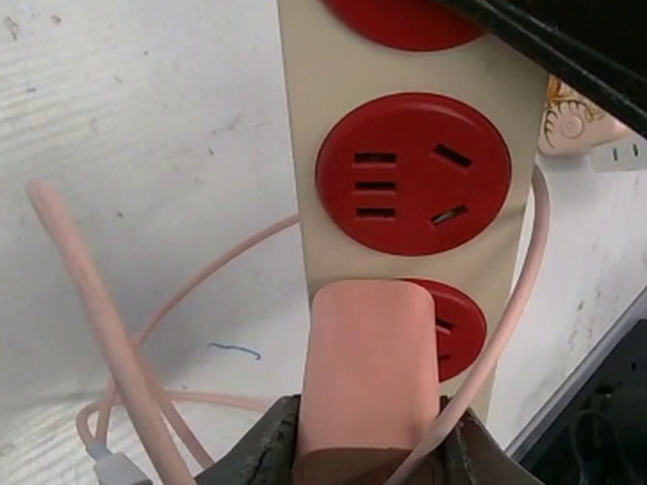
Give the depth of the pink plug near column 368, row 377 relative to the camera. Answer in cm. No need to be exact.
13 cm.
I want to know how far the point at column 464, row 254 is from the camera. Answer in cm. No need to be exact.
14 cm.
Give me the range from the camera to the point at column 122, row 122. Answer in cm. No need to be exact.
26 cm.
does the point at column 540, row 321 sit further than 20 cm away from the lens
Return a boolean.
True
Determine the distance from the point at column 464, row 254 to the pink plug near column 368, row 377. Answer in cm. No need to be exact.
3 cm.
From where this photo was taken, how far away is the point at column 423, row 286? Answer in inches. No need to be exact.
6 in.
